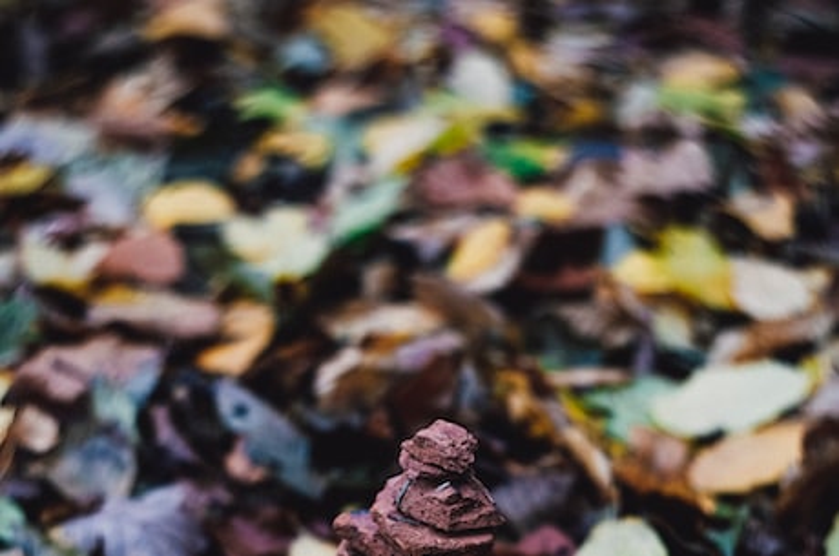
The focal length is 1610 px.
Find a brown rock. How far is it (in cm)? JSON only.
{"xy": [447, 504], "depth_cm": 58.5}
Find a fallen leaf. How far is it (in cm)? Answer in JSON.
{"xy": [730, 398], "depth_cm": 79.8}
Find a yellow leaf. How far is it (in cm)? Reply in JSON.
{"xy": [746, 460], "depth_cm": 76.2}
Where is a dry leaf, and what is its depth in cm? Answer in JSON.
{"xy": [86, 367], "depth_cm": 78.2}
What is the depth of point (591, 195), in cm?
93.6
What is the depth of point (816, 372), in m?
0.816
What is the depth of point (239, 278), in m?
0.868
